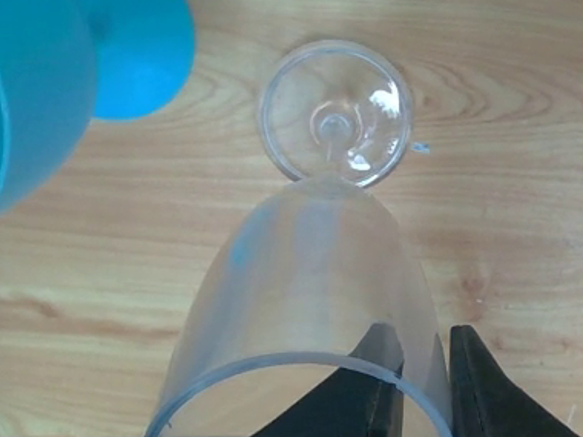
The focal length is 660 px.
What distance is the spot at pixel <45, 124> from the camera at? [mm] 164
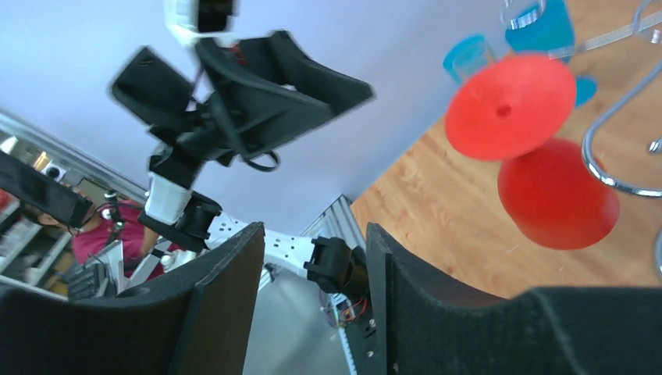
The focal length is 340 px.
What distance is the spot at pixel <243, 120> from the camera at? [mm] 266
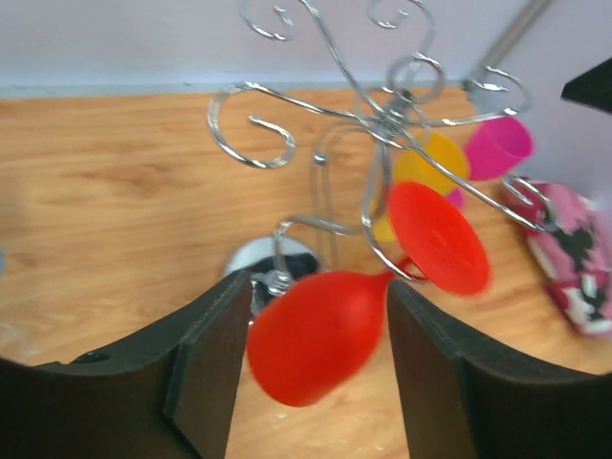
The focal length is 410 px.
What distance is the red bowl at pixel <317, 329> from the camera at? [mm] 266
